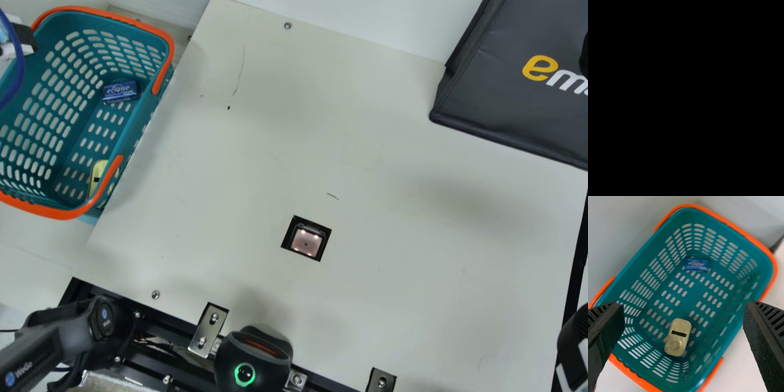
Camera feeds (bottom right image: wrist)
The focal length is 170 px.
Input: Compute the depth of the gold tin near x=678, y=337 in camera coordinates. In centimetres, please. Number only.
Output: 46.0
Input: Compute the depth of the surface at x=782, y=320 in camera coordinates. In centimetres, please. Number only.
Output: 8.6
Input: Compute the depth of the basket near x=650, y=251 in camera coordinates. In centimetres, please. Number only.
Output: 37.2
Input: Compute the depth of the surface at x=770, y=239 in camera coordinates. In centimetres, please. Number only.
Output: 52.3
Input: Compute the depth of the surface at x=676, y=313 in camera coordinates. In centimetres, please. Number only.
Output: 52.1
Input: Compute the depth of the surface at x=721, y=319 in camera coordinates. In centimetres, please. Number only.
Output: 44.8
